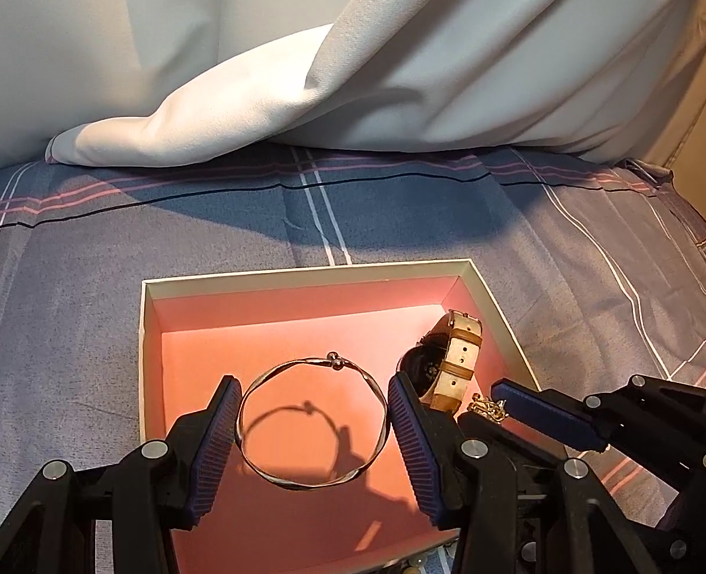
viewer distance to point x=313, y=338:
22.1 cm
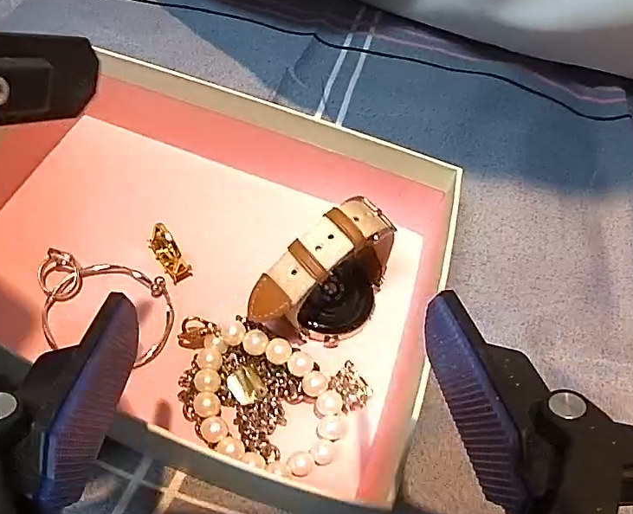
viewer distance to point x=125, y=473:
17.9 cm
